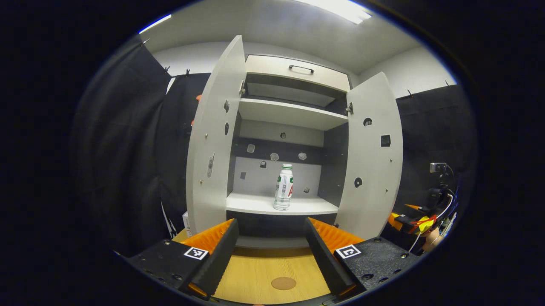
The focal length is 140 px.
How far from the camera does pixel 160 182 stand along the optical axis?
76.0 cm

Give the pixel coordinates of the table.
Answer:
(255, 271)

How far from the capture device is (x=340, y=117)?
0.534 meters

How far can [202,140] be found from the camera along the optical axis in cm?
22.8

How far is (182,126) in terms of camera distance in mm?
847

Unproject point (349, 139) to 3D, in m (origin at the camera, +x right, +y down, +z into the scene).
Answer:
(0.332, -0.077, 0.513)

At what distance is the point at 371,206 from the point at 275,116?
0.615 meters

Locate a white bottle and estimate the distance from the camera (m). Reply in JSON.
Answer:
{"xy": [284, 187], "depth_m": 0.502}

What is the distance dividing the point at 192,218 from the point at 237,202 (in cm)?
34.4

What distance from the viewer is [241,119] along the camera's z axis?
0.739 m

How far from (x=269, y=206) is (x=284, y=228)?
271mm

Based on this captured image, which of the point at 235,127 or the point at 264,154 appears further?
the point at 264,154

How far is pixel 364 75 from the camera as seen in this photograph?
4.260 ft

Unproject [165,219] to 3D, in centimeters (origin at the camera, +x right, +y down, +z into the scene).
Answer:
(-88.2, 61.2, 74.2)

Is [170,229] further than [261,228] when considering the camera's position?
Yes

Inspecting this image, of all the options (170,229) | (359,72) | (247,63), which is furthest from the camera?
(359,72)

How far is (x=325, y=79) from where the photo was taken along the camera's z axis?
1.738ft

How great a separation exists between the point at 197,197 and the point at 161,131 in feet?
3.115

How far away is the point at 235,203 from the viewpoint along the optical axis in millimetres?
504
